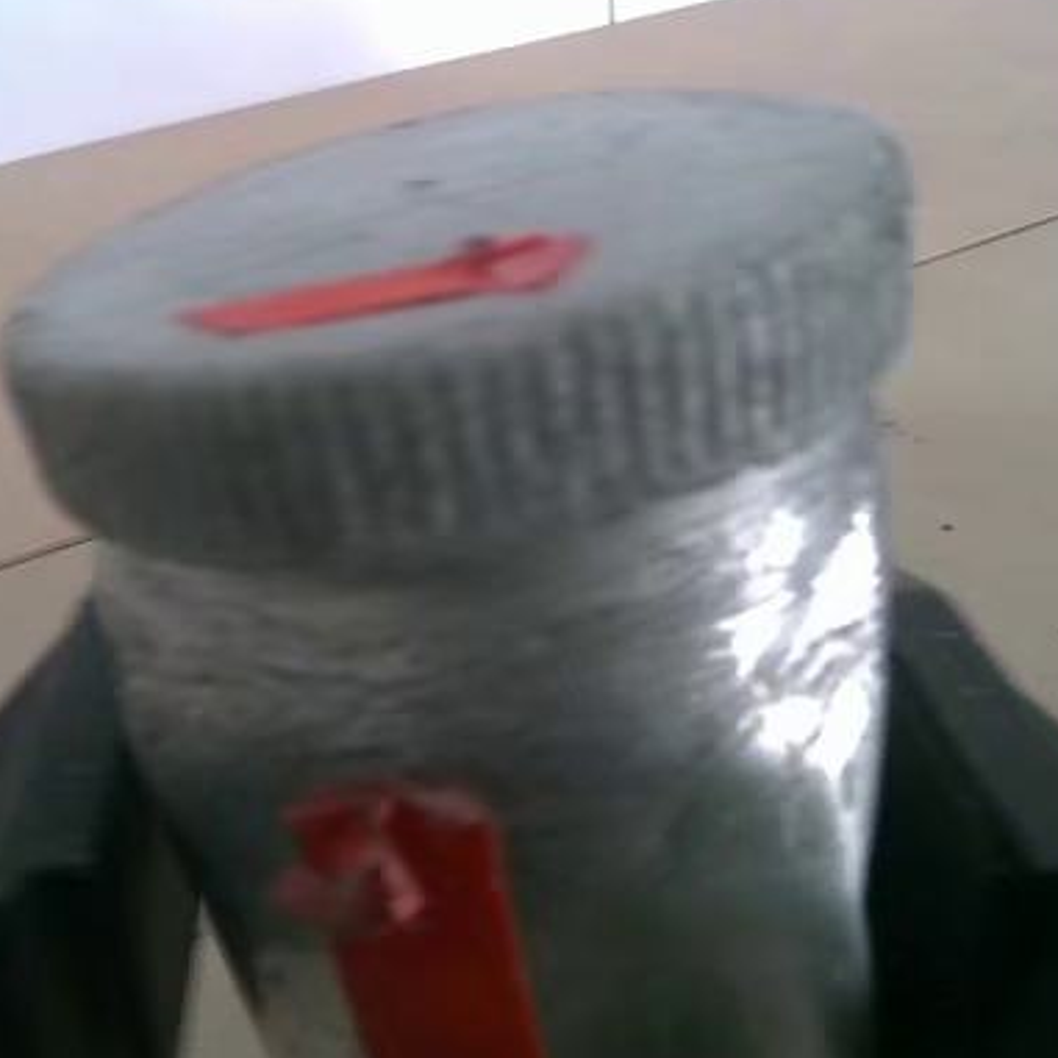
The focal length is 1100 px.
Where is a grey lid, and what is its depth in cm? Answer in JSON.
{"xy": [728, 312], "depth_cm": 5.3}
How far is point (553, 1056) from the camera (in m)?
0.062
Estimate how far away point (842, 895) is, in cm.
6.3
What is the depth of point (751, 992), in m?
0.062
